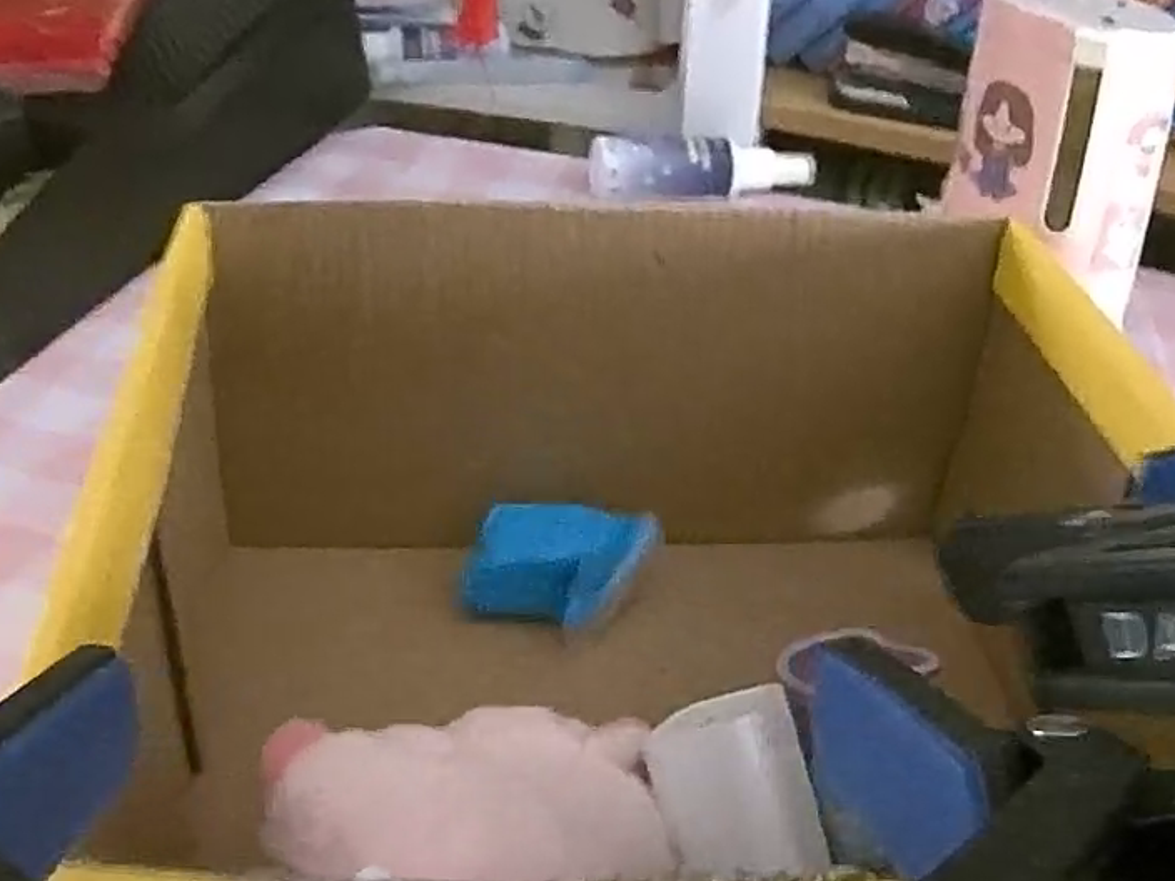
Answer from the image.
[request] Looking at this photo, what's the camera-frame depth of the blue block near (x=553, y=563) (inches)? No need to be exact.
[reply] approx. 14 inches
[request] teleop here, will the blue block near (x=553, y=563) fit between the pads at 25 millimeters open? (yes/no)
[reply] no
